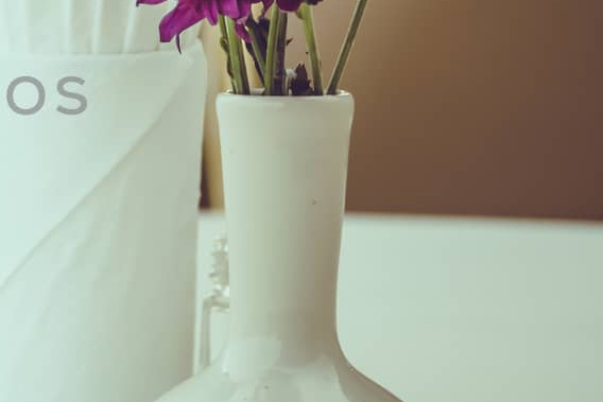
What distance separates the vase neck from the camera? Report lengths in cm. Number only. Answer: 92.8
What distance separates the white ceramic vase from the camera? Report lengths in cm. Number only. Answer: 92.8
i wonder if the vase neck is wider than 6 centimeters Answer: nope
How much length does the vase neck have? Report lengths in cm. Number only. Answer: 7.2
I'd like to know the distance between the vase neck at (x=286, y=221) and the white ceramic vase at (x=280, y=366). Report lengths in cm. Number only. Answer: 4.1
